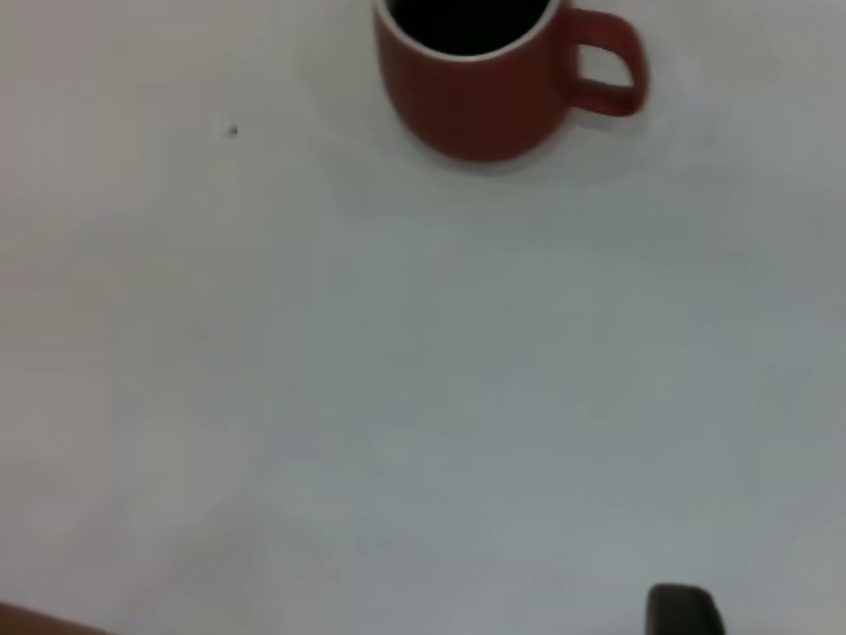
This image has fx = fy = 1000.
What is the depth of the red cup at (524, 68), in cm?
46.6
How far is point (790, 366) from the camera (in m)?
0.472
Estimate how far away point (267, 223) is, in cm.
49.3
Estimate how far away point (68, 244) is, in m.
0.489
